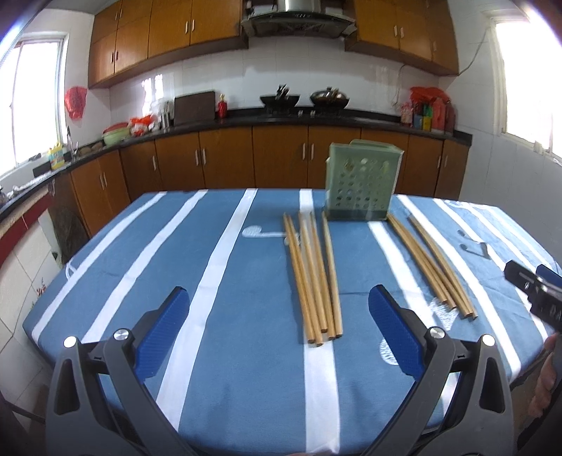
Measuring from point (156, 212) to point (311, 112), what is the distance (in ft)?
4.769

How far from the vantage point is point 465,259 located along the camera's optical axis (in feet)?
0.924

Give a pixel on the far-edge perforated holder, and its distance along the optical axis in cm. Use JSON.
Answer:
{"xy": [361, 182], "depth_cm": 36.6}

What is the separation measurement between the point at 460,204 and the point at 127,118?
2822 millimetres

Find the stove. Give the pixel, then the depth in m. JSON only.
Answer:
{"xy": [305, 112], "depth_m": 1.511}

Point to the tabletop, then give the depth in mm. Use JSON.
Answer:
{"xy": [217, 386], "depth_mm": 151}

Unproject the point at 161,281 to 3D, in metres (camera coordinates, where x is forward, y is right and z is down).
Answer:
(0.263, -0.166, 0.073)

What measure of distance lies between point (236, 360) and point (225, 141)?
1.470 metres

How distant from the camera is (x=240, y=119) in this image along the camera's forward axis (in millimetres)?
1456

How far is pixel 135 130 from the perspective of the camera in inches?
63.31

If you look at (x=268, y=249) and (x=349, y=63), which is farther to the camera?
(x=349, y=63)

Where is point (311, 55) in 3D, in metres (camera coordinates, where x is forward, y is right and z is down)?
(1.502, 0.286, -1.603)

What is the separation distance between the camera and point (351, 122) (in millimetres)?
1328

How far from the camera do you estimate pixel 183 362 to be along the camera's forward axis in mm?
167

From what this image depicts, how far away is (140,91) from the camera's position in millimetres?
1586

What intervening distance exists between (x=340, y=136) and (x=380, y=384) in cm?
151.0

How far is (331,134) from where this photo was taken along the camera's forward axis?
1.379 metres

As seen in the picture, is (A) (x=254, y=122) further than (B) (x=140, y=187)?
No

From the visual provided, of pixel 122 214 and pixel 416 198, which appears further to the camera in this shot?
pixel 416 198

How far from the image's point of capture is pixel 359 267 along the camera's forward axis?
289 millimetres
